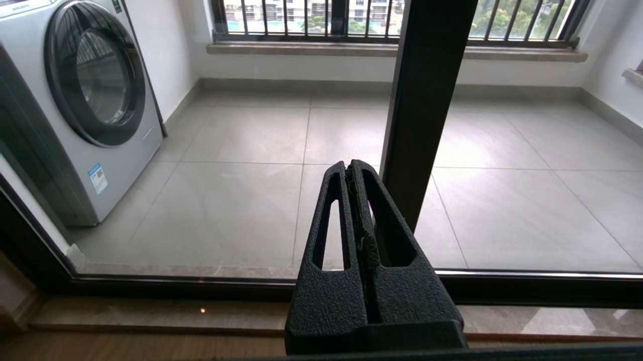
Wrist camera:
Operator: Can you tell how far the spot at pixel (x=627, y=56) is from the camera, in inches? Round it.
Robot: 69 in.
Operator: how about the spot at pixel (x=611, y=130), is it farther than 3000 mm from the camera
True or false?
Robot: False.
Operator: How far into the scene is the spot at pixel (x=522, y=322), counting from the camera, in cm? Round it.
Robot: 96 cm.
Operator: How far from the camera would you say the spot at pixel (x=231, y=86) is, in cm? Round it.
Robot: 201 cm.
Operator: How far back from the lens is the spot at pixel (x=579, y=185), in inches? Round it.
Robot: 54 in.
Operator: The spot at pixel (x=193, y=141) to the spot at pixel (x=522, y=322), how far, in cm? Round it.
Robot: 152 cm.
